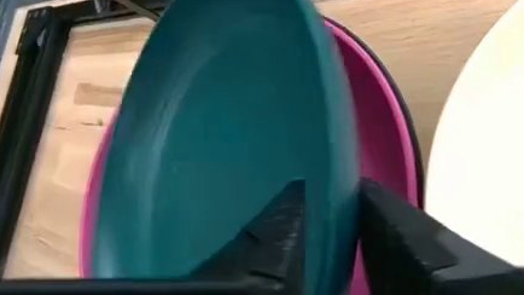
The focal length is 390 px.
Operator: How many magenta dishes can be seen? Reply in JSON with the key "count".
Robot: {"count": 1}
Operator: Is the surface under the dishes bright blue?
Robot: No, it's a light brown wooden surface.
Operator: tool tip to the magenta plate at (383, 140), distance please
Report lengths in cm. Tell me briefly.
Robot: 6.1 cm.
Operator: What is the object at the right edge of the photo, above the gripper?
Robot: It's a white dish with a curved edge, only partly in view.
